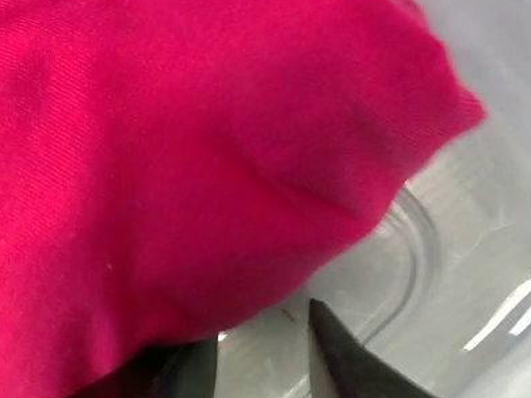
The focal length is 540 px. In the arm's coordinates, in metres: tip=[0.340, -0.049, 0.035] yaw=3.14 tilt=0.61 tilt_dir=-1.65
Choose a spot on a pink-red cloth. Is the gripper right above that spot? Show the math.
Pink-red cloth: pixel (122, 125)
Where the gripper would land: (261, 302)
Gap right in the image ≈ -0.033 m
Gap up in the image ≈ 0.053 m
Image right, in the arm's axes = (cos(yaw), sin(yaw)) = (cos(3.14), sin(3.14)) = (-1.000, 0.002)
Image up, in the arm's axes = (-sin(yaw), cos(yaw)) = (-0.002, -1.000)
Move = gap right * image right + gap up * image up = -0.033 * (-1.000, 0.002) + 0.053 * (-0.002, -1.000) = (0.033, -0.053) m
Target = tip + move = (0.340, -0.049) + (0.033, -0.053) = (0.373, -0.102) m
Length of the move = sqrt(0.033^2 + (-0.053)^2) = 0.062 m
Lined up (within 0.02 m)? 0.062 >= 0.02, so no
